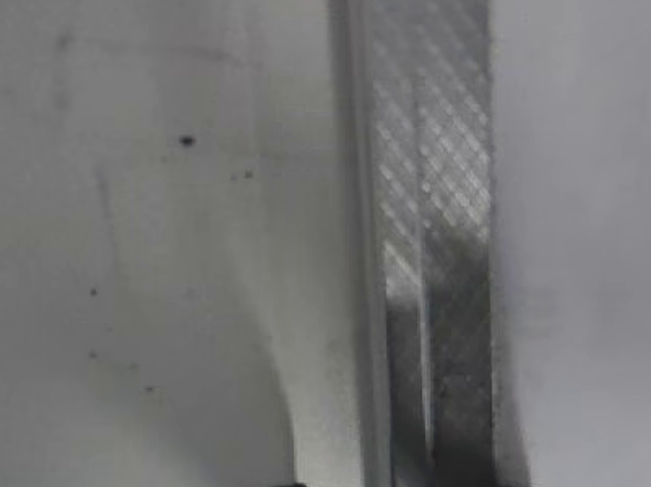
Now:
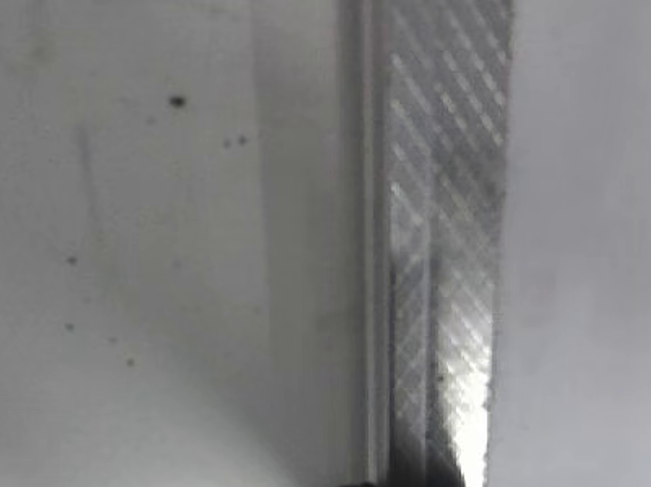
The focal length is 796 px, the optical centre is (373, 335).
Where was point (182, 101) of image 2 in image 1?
[191, 140]
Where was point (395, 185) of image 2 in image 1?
[390, 210]
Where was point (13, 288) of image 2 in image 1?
[39, 317]
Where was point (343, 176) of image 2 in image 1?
[344, 205]
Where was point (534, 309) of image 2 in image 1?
[538, 331]
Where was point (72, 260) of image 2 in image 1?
[92, 290]
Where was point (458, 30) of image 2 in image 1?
[445, 63]
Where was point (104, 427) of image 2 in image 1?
[123, 451]
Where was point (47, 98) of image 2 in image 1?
[70, 141]
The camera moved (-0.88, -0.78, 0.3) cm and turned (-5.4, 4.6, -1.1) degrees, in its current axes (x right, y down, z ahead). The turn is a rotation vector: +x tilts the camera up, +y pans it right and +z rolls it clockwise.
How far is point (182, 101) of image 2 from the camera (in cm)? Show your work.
Match in image 1: (191, 140)
Lens distortion: small
Without the rotation = (191, 140) rotated by (5.4, -4.6, 1.1) degrees = (121, 49)
Shift in x = 121 - 182 = -61 px
Pixels from centre = 121 - 373 = -252 px
Depth = (focal length * move right - pixels from centre * move ahead) / shift = (796 * (-0.88) - (-252) * 0.3) / (-61) = (-700.48 - (-75.6)) / (-61) = -624.88 / (-61) = 10.2 cm
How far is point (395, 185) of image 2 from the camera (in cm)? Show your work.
Match in image 1: (390, 210)
Lens distortion: small
Without the rotation = (390, 210) rotated by (5.4, -4.6, 1.1) degrees = (329, 131)
Shift in x = 329 - 395 = -66 px
Pixels from centre = 329 - 373 = -44 px
Depth = (focal length * move right - pixels from centre * move ahead) / shift = (796 * (-0.88) - (-44) * 0.3) / (-66) = (-700.48 - (-13.2)) / (-66) = -687.28 / (-66) = 10.4 cm
